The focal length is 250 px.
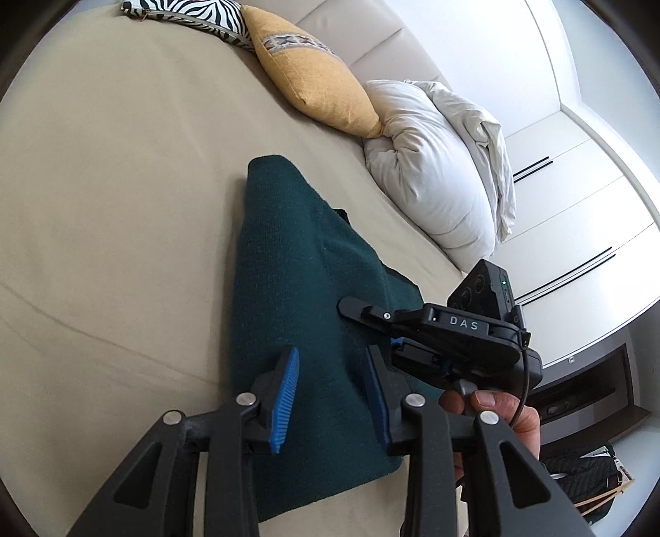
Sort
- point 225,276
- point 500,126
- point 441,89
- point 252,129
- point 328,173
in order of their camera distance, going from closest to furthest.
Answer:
point 225,276 < point 252,129 < point 328,173 < point 500,126 < point 441,89

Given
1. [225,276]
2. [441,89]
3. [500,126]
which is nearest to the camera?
[225,276]

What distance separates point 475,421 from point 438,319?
8.6 cm

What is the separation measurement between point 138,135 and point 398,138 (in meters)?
0.585

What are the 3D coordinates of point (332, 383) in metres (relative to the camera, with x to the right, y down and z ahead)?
(0.001, 0.059, 0.145)

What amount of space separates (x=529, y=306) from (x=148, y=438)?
1975 mm

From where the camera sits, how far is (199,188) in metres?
0.178

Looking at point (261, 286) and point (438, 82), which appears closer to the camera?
point (261, 286)

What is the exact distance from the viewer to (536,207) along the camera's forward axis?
4.760ft

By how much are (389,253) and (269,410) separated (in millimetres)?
381

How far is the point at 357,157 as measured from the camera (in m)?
0.561

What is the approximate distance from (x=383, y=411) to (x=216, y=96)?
1.220 ft

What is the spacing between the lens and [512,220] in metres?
0.710

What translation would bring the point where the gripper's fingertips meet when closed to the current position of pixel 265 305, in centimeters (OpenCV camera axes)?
(-3.8, -2.3, 1.4)

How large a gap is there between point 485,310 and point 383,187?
468 mm

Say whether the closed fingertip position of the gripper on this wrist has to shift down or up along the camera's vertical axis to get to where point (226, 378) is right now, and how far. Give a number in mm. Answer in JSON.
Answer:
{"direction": "down", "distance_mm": 24}

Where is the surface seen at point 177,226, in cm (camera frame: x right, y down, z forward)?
(-10.8, -4.2, 15.2)

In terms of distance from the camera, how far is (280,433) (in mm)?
69

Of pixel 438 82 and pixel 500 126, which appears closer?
pixel 500 126

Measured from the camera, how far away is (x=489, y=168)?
53.6cm

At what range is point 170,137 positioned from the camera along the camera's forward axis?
166 millimetres

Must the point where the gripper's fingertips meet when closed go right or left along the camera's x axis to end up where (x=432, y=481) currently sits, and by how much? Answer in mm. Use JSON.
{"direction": "right", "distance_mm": 24}

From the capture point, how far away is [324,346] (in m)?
0.155

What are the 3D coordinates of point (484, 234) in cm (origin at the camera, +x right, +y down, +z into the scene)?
(47.4, -15.6, 66.5)

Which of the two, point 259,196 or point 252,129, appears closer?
point 259,196

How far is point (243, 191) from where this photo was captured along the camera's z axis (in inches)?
8.58

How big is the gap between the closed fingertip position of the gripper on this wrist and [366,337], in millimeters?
63
